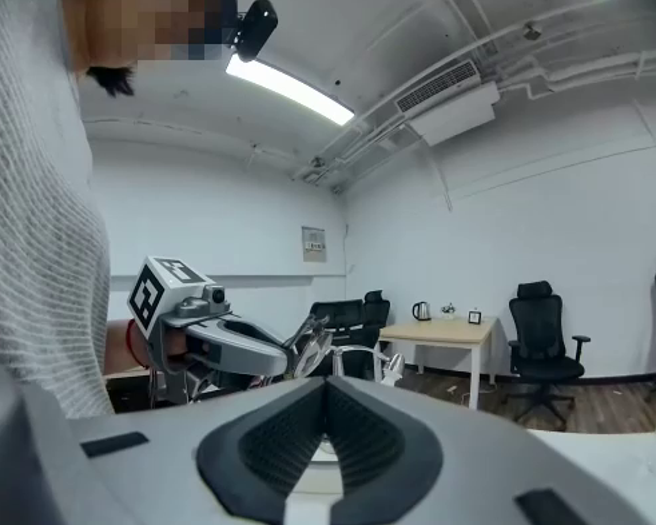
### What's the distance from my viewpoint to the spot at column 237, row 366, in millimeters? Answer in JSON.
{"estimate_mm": 134}

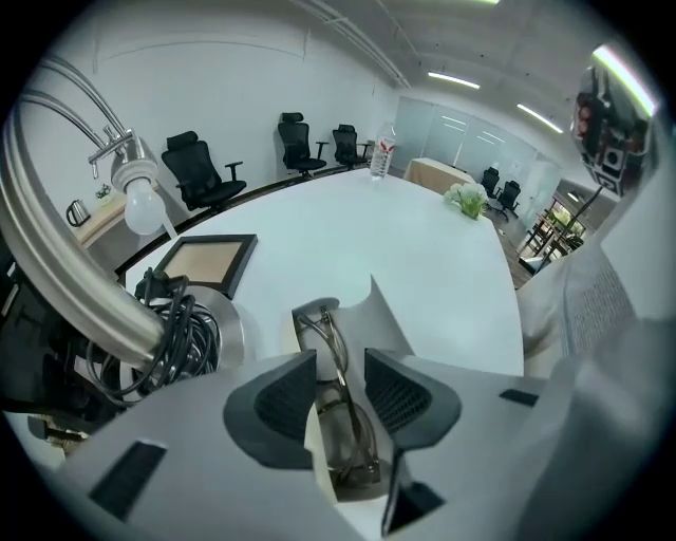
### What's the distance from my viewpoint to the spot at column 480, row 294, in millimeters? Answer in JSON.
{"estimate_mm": 218}

